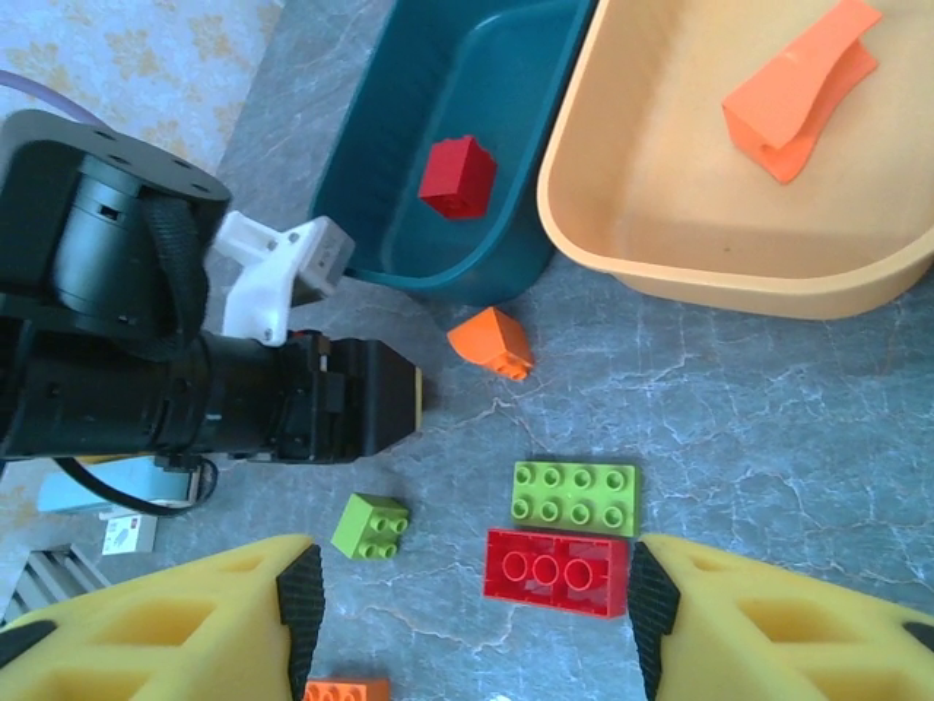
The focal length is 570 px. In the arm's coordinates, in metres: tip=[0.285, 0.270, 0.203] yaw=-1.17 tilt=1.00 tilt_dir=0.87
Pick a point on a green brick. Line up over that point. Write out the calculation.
Green brick: at (581, 497)
Going straight down, the gripper lands at: (736, 572)
Gap right in the picture: about -0.061 m
Gap up in the picture: about 0.035 m
Picture right, in the arm's axes = (cos(yaw), sin(yaw)) = (cos(-1.17), sin(-1.17)) = (0.390, -0.921)
Picture up, in the arm's axes = (-sin(yaw), cos(yaw)) = (0.921, 0.390)
Move = gap right * picture right + gap up * picture up = -0.061 * (0.390, -0.921) + 0.035 * (0.921, 0.390) = (0.008, 0.070) m
Target = tip + move = (0.285, 0.270) + (0.008, 0.070) = (0.293, 0.340) m
Distance to move = sqrt(0.008^2 + 0.070^2) = 0.070 m
Lined up before moving (within 0.02 m)? 0.070 >= 0.02, so no
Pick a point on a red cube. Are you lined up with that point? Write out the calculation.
Red cube: at (458, 175)
Going straight down, the gripper lands at: (736, 572)
Gap right in the picture: about -0.113 m
Gap up in the picture: about 0.226 m
Picture right, in the arm's axes = (cos(yaw), sin(yaw)) = (cos(-1.17), sin(-1.17)) = (0.390, -0.921)
Picture up, in the arm's axes = (-sin(yaw), cos(yaw)) = (0.921, 0.390)
Move = gap right * picture right + gap up * picture up = -0.113 * (0.390, -0.921) + 0.226 * (0.921, 0.390) = (0.164, 0.192) m
Target = tip + move = (0.285, 0.270) + (0.164, 0.192) = (0.449, 0.462) m
Distance to move = sqrt(0.164^2 + 0.192^2) = 0.253 m
Lined up (within 0.02 m)? 0.253 >= 0.02, so no
